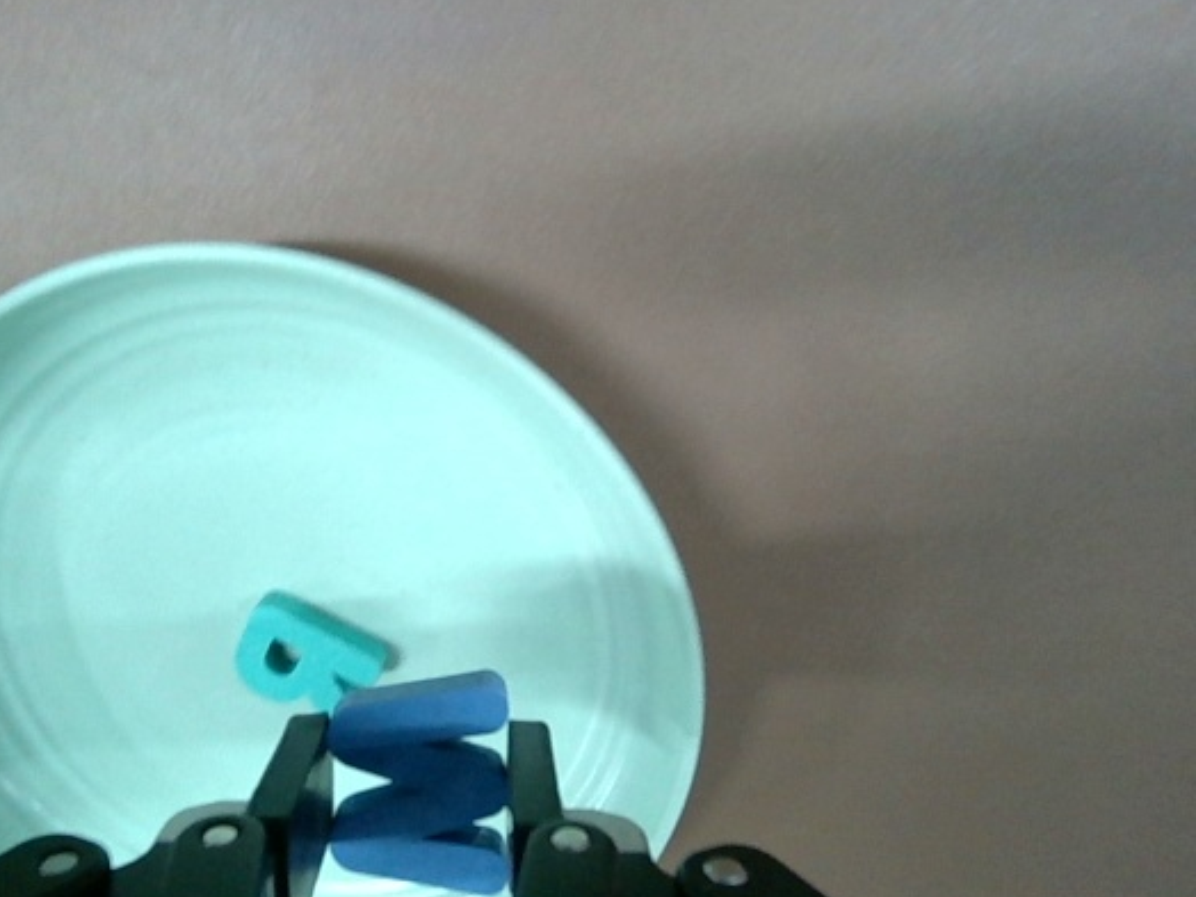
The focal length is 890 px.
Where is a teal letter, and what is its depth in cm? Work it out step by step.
Location: (306, 651)
Opposite edges: (291, 702), (335, 614)
Apparent size = sqrt((335 - 291)**2 + (702 - 614)**2) = 98 px
Real size ~ 2.4 cm
Distance = focal length * real size / apparent size = 890 * 2.4 / 98 = 21.8 cm
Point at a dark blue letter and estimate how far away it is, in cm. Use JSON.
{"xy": [414, 784], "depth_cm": 15.3}
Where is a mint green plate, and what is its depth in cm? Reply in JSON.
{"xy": [35, 475], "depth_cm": 21.4}
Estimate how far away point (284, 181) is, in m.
0.19
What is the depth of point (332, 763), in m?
0.16
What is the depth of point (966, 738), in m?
0.21
